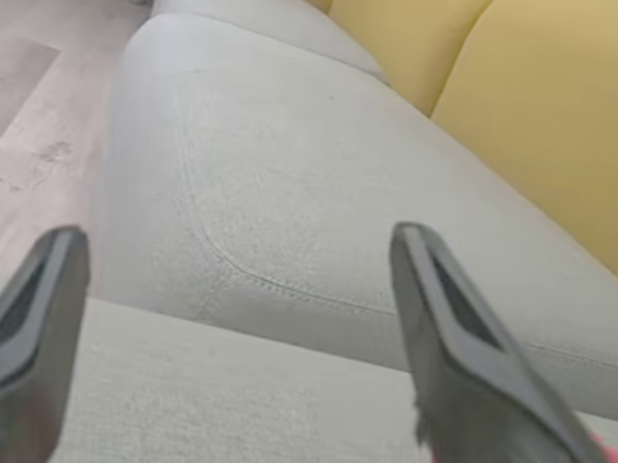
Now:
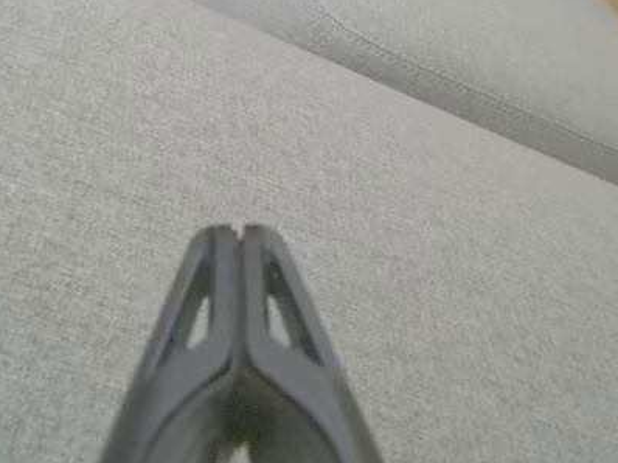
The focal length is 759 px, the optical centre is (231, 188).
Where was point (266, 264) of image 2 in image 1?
moved
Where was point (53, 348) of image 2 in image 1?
out of view
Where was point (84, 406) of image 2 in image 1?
out of view
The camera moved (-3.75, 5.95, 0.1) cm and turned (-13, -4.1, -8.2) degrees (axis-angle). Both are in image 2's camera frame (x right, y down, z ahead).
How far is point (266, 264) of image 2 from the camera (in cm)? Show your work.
In image 1: it moved, so can't triangulate
Estimated depth ≈ 9.5 cm
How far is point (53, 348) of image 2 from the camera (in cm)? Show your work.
In image 1: out of view, so can't triangulate
Estimated depth ≈ 17.7 cm
